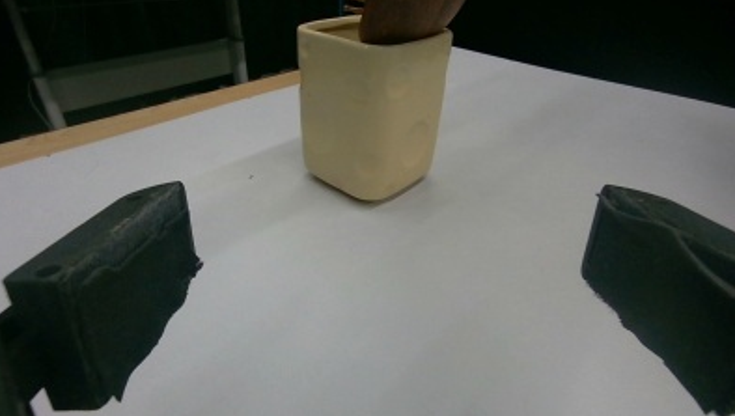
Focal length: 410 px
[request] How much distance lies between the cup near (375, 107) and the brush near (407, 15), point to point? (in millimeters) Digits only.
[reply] 55
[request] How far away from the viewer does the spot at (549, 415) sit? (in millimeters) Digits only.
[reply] 171
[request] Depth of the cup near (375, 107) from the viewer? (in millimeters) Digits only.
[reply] 248
